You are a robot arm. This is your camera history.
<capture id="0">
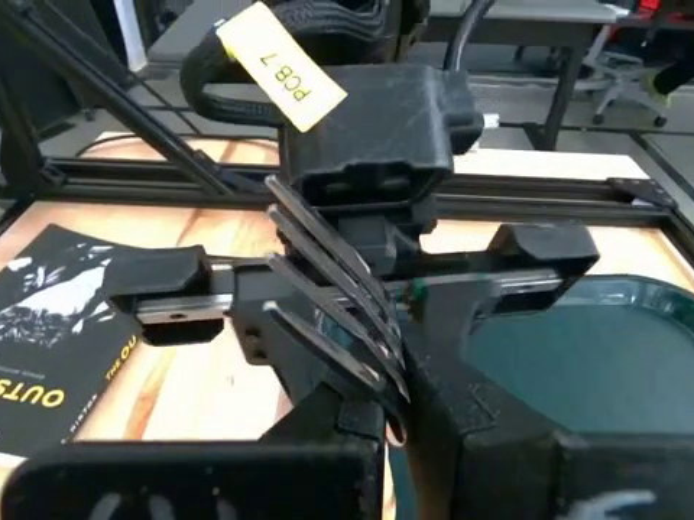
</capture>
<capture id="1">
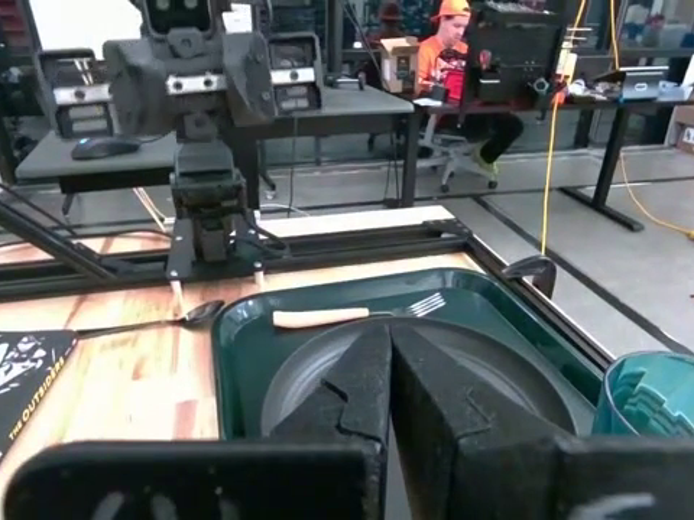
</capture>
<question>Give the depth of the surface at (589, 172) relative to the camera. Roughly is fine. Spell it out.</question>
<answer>one hundred forty-four inches</answer>
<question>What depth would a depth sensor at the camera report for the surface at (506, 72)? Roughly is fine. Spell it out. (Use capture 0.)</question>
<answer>one hundred twenty-six inches</answer>
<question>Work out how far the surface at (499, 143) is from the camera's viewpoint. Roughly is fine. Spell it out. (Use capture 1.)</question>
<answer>one hundred thirty inches</answer>
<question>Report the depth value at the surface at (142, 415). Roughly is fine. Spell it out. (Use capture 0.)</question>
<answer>thirteen inches</answer>
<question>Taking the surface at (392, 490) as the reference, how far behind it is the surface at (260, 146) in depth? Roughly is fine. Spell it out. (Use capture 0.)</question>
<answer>fourteen inches</answer>
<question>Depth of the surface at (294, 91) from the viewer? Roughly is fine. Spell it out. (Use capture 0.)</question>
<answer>five inches</answer>
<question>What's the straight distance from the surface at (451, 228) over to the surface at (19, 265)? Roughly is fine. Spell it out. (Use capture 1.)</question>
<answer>twenty-four inches</answer>
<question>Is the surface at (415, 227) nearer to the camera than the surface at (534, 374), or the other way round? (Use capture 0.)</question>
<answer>the surface at (415, 227)</answer>
